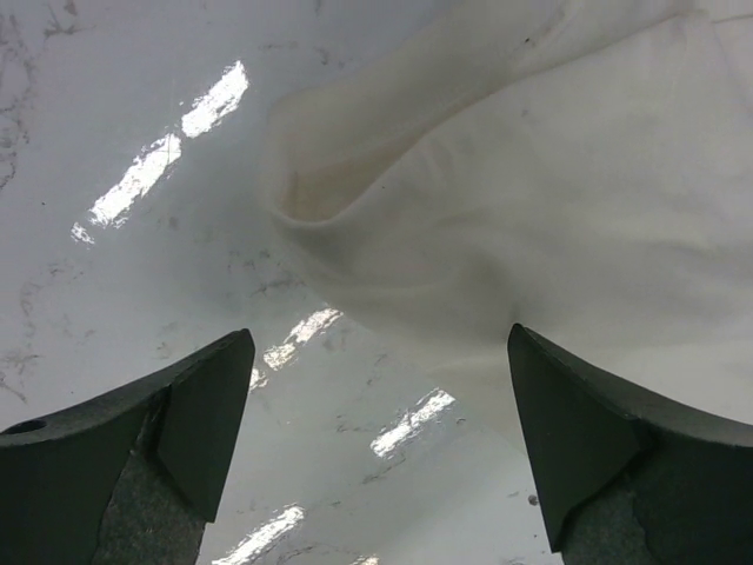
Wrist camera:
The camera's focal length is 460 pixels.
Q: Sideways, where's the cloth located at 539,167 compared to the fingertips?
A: 0.054 m right, more or less.
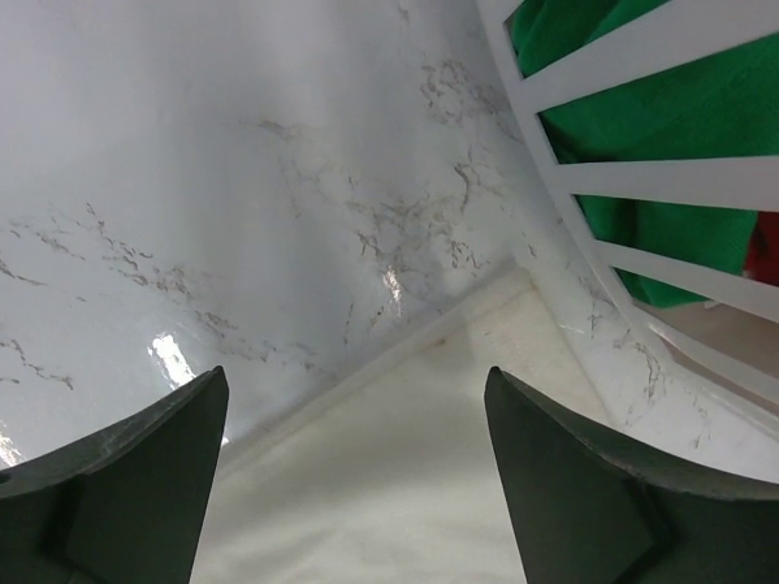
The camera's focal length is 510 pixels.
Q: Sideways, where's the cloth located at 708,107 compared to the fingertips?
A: 0.056 m right, more or less.
